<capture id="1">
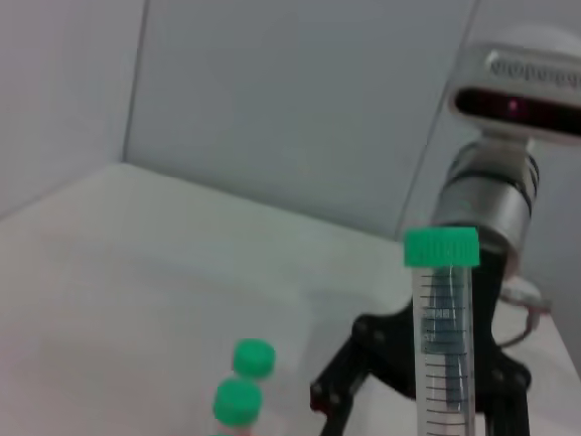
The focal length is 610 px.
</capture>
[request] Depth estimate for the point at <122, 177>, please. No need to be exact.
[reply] Around 74 centimetres.
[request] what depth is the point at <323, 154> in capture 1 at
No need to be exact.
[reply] It's 76 centimetres away.
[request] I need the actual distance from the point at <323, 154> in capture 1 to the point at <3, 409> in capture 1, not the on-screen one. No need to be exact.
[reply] They're about 48 centimetres apart.
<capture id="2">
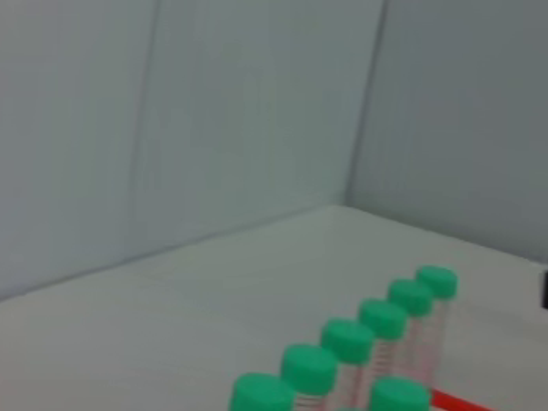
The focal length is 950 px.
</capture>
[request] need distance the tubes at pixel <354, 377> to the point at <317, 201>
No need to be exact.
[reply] About 60 centimetres apart.
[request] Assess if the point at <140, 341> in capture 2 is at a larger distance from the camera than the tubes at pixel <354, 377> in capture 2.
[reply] Yes
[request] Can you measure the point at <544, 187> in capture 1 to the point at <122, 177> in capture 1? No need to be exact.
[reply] Around 51 centimetres, point to point.
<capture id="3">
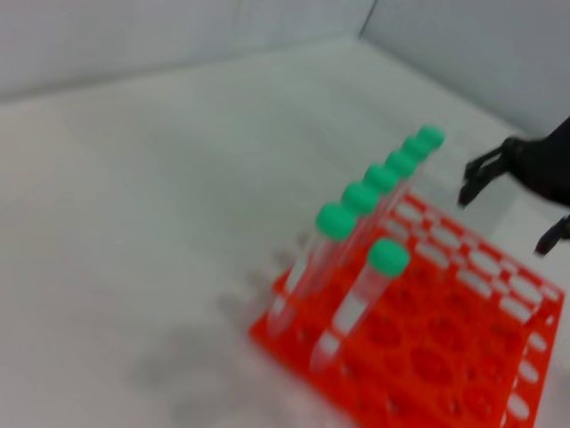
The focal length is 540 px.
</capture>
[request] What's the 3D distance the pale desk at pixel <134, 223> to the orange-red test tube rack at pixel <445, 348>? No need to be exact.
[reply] ~24 centimetres
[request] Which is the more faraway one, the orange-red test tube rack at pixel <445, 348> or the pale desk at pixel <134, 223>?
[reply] The pale desk is more distant.
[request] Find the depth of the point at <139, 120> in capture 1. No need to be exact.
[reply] Roughly 77 centimetres from the viewpoint.
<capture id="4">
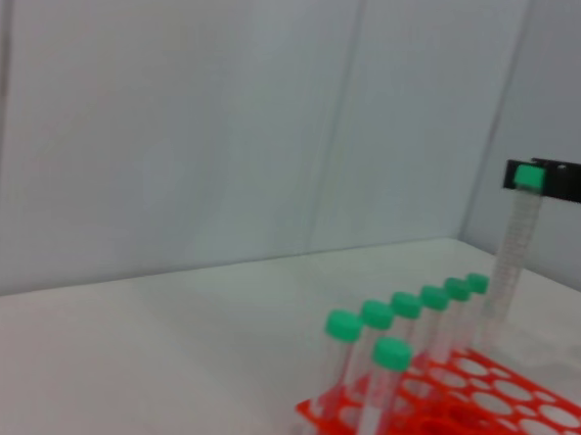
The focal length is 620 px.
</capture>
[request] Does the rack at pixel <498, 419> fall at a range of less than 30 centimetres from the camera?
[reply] No
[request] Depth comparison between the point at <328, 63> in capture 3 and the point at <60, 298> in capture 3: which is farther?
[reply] The point at <328, 63> in capture 3, by depth.
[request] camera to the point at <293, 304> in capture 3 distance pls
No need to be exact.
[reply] That's 32 centimetres.
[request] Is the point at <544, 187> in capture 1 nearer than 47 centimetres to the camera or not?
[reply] No
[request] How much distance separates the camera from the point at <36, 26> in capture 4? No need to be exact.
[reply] Its depth is about 48 centimetres.
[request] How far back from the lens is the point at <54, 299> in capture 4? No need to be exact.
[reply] Looks like 55 centimetres.
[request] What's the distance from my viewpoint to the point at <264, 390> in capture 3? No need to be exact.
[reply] 34 centimetres or so.
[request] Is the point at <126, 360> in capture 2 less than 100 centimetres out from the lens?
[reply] Yes
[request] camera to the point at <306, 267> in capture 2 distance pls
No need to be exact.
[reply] Somewhere near 81 centimetres.
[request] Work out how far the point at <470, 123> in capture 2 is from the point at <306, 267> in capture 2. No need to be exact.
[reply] I get 25 centimetres.
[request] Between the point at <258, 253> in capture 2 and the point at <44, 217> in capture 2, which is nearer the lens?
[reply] The point at <44, 217> in capture 2 is in front.
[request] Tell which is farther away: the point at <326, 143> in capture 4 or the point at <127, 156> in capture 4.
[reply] I think the point at <326, 143> in capture 4.
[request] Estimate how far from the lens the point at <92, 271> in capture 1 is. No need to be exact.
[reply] Its depth is about 54 centimetres.
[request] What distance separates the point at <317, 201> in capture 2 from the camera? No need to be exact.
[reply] It's 97 centimetres away.
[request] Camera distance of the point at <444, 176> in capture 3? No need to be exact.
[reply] That's 64 centimetres.
